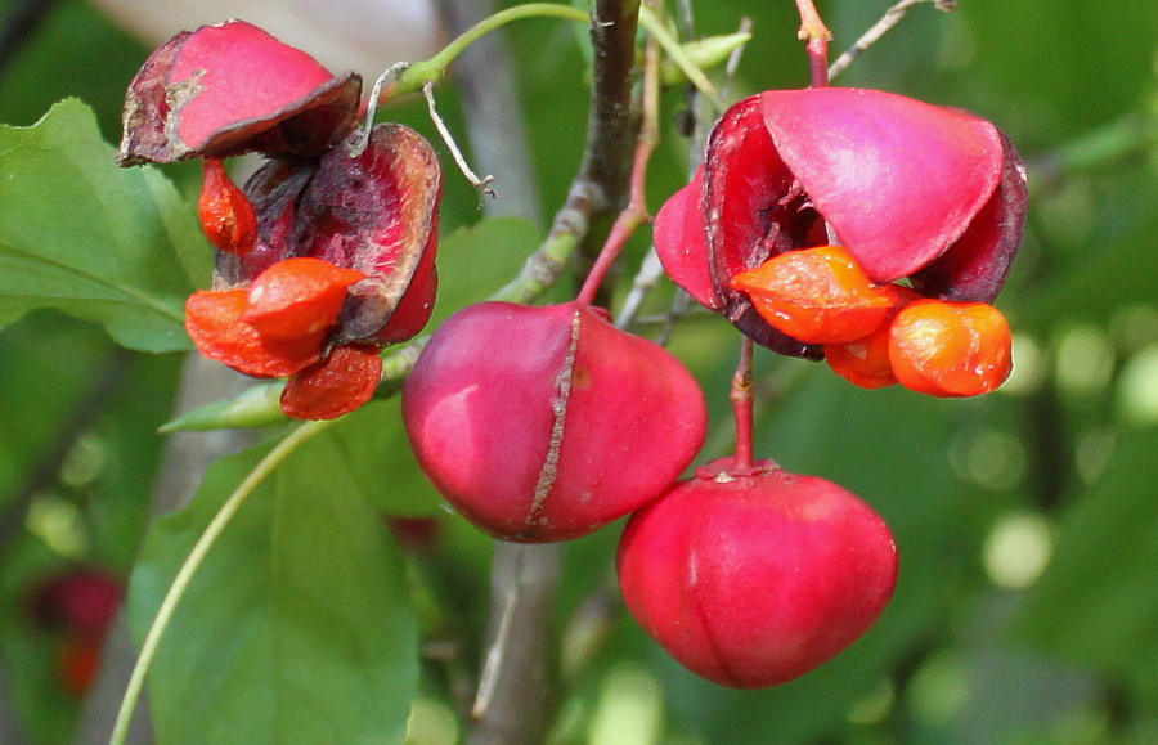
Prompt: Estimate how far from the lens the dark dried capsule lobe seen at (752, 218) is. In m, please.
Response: 0.088m

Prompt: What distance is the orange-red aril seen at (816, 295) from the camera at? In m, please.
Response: 0.082m

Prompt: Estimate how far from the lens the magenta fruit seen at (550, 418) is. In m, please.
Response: 0.088m

